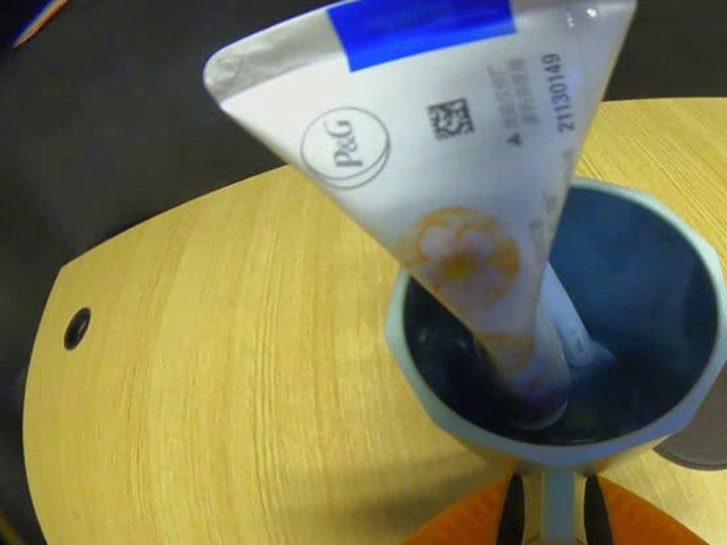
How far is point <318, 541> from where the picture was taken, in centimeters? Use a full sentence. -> Measured from the camera, point <318, 541> is 19.6 centimeters away.
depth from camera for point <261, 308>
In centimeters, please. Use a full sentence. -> Measured from the camera, point <261, 308> is 31.9 centimeters away.
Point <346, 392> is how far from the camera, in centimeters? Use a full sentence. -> The camera depth at point <346, 392> is 24.7 centimeters.
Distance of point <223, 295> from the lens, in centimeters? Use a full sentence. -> Point <223, 295> is at a depth of 34.6 centimeters.
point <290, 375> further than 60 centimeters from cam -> no
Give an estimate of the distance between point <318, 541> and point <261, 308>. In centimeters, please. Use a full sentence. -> The distance separating point <318, 541> and point <261, 308> is roughly 18.8 centimeters.
